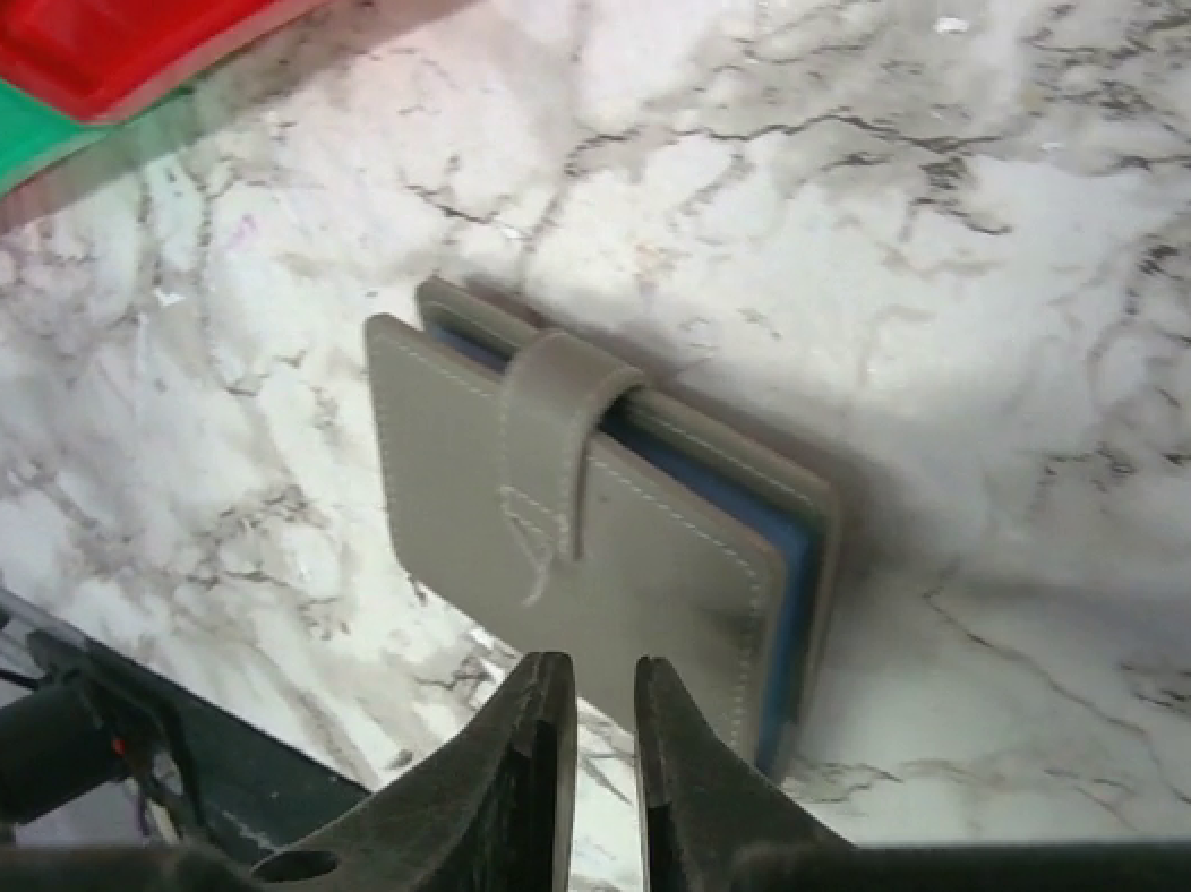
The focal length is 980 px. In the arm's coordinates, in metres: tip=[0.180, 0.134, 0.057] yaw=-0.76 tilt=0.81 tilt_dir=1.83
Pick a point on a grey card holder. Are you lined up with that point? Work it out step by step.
Grey card holder: pixel (621, 535)
Going straight down, the gripper lands at: (690, 616)
Offset right in the image ~ -0.015 m
Offset up in the image ~ 0.010 m
Image right, in the arm's axes = (cos(yaw), sin(yaw)) = (cos(-0.76), sin(-0.76)) = (0.725, -0.689)
Image up, in the arm's axes = (-sin(yaw), cos(yaw)) = (0.689, 0.725)
Move = offset right * image right + offset up * image up = -0.015 * (0.725, -0.689) + 0.010 * (0.689, 0.725) = (-0.004, 0.018) m
New position = tip + move = (0.180, 0.134) + (-0.004, 0.018) = (0.176, 0.152) m
Distance to move = sqrt((-0.004)**2 + 0.018**2) = 0.018 m
Lined up (within 0.02 m)? 0.018 < 0.02, so yes
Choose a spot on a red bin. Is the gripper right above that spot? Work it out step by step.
Red bin: pixel (93, 55)
Going straight down, the gripper lands at: (690, 616)
Offset right in the image ~ -0.142 m
Offset up in the image ~ 0.084 m
Image right, in the arm's axes = (cos(yaw), sin(yaw)) = (cos(-0.76), sin(-0.76)) = (0.725, -0.689)
Image up, in the arm's axes = (-sin(yaw), cos(yaw)) = (0.689, 0.725)
Move = offset right * image right + offset up * image up = -0.142 * (0.725, -0.689) + 0.084 * (0.689, 0.725) = (-0.045, 0.159) m
New position = tip + move = (0.180, 0.134) + (-0.045, 0.159) = (0.135, 0.293) m
Distance to move = sqrt((-0.045)**2 + 0.159**2) = 0.165 m
Lined up (within 0.02 m)? 0.165 >= 0.02, so no
